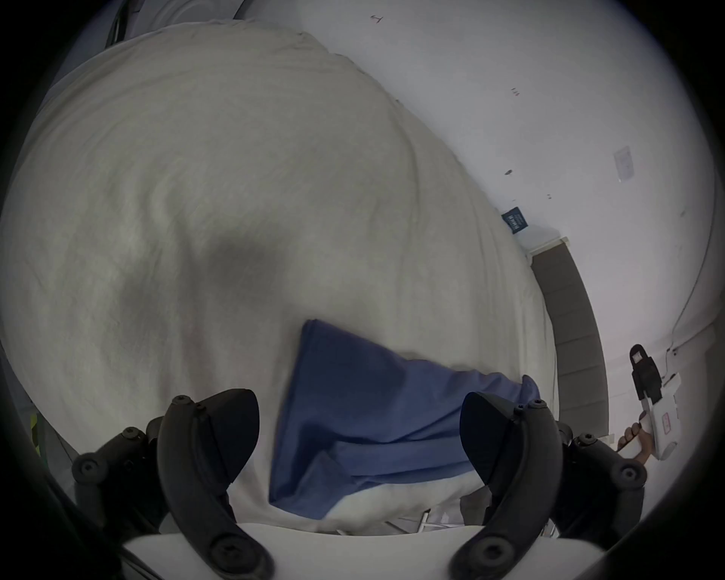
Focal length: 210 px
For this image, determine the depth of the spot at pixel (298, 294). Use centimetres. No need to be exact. 15 centimetres.
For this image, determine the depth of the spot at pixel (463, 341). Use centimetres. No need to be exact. 27 centimetres.
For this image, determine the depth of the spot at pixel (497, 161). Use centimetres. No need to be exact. 82 centimetres.
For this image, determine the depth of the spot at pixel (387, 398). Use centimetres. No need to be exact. 16 centimetres.
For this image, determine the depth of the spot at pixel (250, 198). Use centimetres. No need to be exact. 15 centimetres.
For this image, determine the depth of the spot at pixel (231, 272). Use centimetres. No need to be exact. 12 centimetres.
